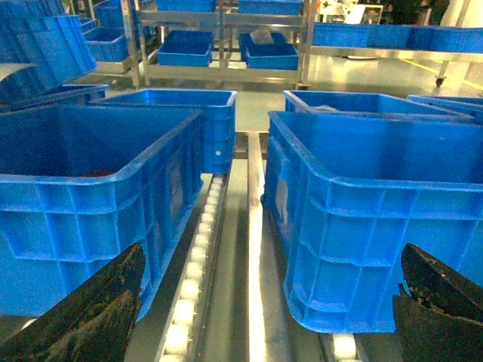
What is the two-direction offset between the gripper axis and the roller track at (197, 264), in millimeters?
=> 78 mm to the left and 235 mm down
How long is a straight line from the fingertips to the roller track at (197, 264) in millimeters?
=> 340 mm
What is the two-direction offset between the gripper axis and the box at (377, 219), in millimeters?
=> 97 mm to the right and 78 mm down
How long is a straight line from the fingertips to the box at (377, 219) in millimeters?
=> 176 mm
